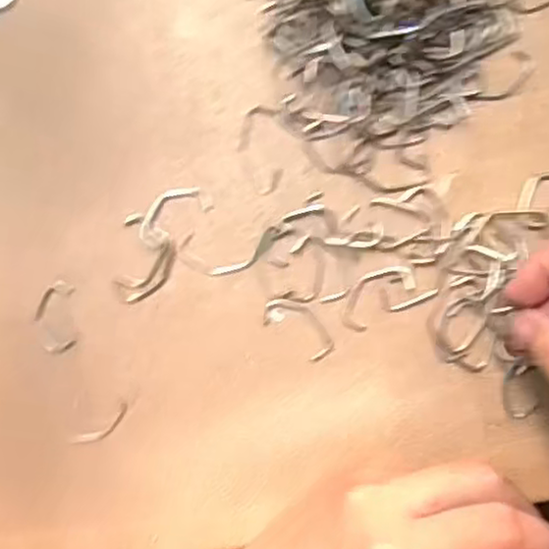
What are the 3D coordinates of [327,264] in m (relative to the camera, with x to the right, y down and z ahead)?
(0.023, -0.004, 0.309)

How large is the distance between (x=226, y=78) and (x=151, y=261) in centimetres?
9.1

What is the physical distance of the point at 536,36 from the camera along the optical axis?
0.311 meters

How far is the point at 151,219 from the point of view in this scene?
0.317m

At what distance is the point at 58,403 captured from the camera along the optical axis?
313mm

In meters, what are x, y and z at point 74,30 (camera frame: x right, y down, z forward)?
(-0.094, -0.114, 0.330)

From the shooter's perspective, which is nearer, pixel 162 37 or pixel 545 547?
pixel 545 547

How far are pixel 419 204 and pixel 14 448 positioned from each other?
0.213 metres

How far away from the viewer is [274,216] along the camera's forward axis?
31.3 centimetres

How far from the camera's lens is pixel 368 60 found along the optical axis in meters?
0.305

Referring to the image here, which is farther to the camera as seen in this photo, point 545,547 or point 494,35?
point 494,35

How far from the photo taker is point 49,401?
314 mm

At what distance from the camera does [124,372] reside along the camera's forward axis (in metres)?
0.312

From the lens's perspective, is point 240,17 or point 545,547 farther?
point 240,17

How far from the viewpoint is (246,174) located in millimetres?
316

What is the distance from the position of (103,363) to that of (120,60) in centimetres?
14.0

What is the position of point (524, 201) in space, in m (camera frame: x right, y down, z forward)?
(0.109, -0.031, 0.305)

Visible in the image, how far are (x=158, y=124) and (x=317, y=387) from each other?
0.140 m

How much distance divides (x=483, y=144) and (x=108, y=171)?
0.169 metres

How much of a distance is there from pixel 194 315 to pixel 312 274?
5.6 cm

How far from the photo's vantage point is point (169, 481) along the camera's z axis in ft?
1.006
